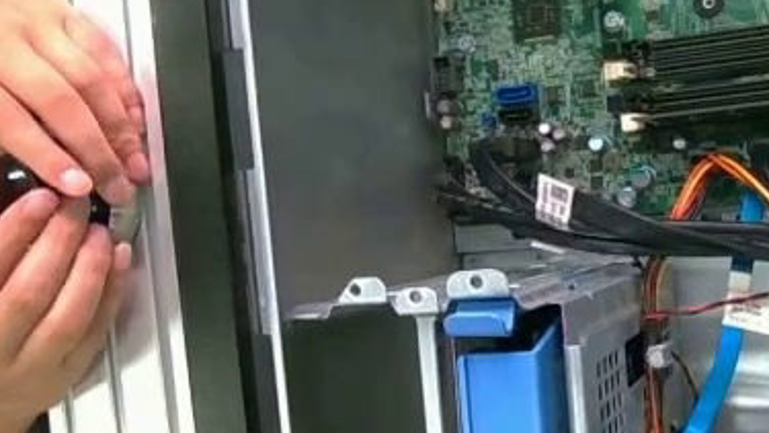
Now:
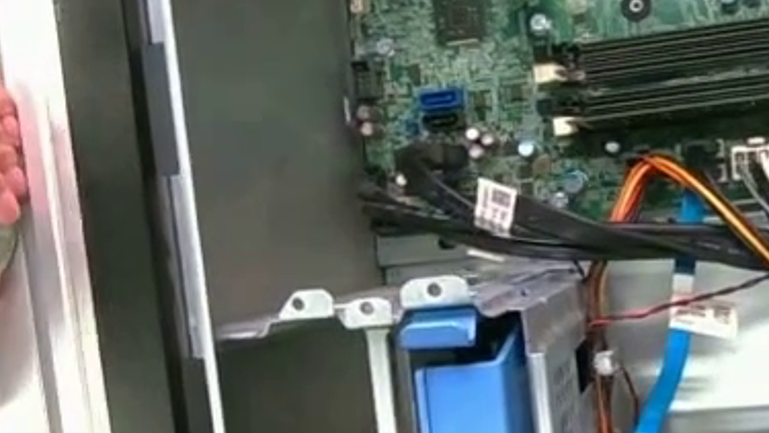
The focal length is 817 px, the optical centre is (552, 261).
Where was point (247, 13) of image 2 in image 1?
[327, 16]
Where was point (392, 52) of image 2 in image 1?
[473, 48]
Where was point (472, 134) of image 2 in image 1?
[544, 128]
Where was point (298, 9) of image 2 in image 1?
[380, 9]
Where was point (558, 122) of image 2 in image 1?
[625, 118]
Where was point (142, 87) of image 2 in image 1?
[223, 89]
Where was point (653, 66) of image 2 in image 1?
[723, 64]
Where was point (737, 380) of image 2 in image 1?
out of view
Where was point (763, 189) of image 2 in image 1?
out of view
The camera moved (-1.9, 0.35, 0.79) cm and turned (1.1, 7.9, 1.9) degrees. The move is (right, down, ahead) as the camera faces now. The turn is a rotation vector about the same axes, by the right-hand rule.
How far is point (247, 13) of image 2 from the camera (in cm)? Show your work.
In image 1: (327, 16)
Lens distortion: small
Without the rotation = (327, 16) rotated by (-1.1, -7.9, -1.9) degrees = (194, 31)
Disparity in x = 194 - 247 = -53 px
Pixels from centre = 194 - 552 = -358 px
Depth = (focal length · move right - pixels from centre · move ahead) / disparity = (817 · (-1.9) - (-358) · 0.79) / (-53) = (-1552.3 - (-282.82)) / (-53) = -1269.48 / (-53) = 24.0 cm
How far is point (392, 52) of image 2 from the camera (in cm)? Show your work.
In image 1: (473, 48)
Lens distortion: small
Without the rotation = (473, 48) rotated by (-1.1, -7.9, -1.9) degrees = (351, 65)
Disparity in x = 351 - 392 = -41 px
Pixels from centre = 351 - 552 = -201 px
Depth = (focal length · move right - pixels from centre · move ahead) / disparity = (817 · (-1.9) - (-201) · 0.79) / (-41) = (-1552.3 - (-158.79)) / (-41) = -1393.51 / (-41) = 34.0 cm
